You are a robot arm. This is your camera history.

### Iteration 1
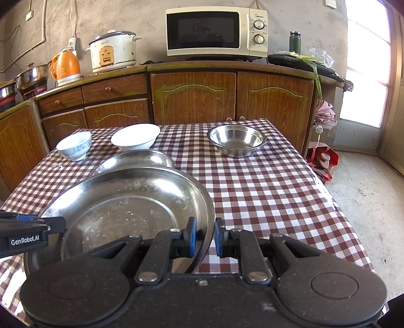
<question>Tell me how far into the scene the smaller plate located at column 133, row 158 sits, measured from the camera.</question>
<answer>48.8 centimetres</answer>
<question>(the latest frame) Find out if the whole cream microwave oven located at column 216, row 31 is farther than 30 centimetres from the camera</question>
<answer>yes</answer>

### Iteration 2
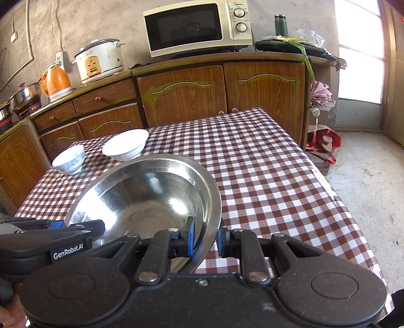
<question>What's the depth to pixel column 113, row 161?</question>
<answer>54.8 centimetres</answer>
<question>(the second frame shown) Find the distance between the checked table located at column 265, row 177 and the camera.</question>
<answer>39.7 centimetres</answer>
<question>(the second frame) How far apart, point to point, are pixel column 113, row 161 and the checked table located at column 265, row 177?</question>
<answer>45.0 centimetres</answer>

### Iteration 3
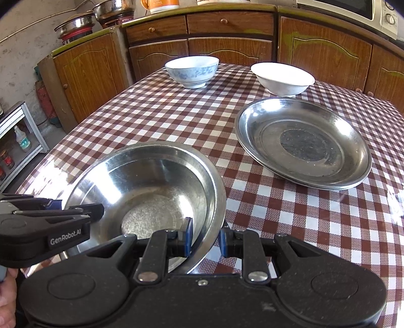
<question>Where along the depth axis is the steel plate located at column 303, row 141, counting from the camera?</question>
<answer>25.8 centimetres</answer>
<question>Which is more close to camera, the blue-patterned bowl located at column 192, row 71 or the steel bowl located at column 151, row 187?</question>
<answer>the steel bowl</answer>
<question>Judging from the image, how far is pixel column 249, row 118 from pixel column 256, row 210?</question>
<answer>15.2 centimetres</answer>

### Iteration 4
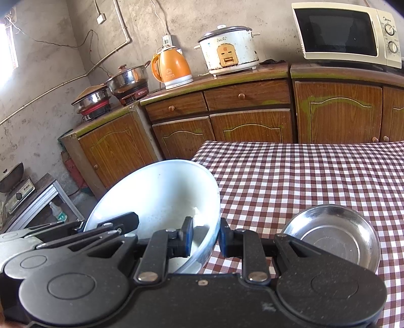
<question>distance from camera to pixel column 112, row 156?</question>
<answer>104.3 centimetres</answer>
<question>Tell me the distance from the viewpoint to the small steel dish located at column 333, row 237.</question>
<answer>29.7 centimetres</answer>
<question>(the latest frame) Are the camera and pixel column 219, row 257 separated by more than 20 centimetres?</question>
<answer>yes</answer>

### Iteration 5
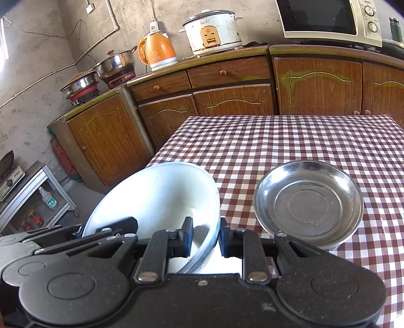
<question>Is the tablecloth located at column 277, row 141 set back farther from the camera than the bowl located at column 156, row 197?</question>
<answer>yes</answer>
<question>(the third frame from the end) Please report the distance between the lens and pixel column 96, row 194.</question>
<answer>17.3 centimetres</answer>
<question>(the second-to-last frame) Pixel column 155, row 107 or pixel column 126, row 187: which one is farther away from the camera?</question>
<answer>pixel column 155, row 107</answer>

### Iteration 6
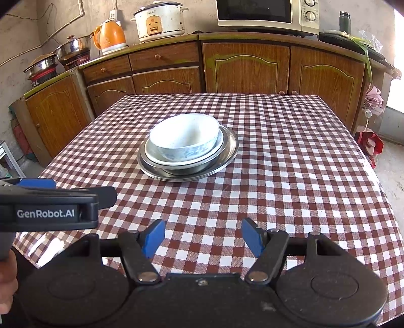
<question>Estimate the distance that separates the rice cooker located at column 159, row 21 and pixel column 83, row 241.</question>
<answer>105.5 centimetres</answer>
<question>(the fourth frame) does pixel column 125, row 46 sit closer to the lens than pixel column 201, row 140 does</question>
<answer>no</answer>
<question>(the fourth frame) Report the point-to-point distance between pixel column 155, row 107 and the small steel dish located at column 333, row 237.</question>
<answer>96.4 centimetres</answer>
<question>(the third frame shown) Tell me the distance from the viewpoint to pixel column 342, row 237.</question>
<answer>15.5 centimetres</answer>
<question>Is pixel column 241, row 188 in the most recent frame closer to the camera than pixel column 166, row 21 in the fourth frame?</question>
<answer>yes</answer>
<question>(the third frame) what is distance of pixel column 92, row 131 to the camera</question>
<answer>32.6 centimetres</answer>
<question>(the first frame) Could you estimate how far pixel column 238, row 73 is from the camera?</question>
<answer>71.3 centimetres</answer>
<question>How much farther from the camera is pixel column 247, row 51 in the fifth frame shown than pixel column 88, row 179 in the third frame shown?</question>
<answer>44.7 centimetres</answer>
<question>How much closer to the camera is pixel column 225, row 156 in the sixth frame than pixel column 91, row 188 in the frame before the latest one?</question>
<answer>110.4 centimetres</answer>
